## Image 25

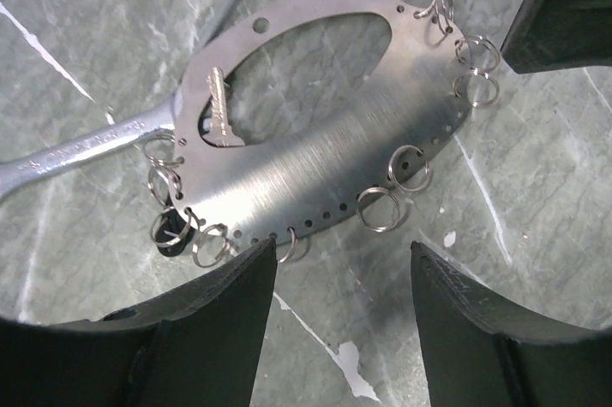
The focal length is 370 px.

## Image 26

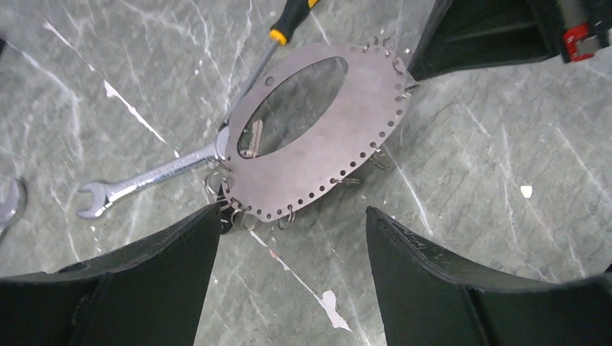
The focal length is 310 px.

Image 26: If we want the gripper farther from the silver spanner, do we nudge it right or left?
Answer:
right
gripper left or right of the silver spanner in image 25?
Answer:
right
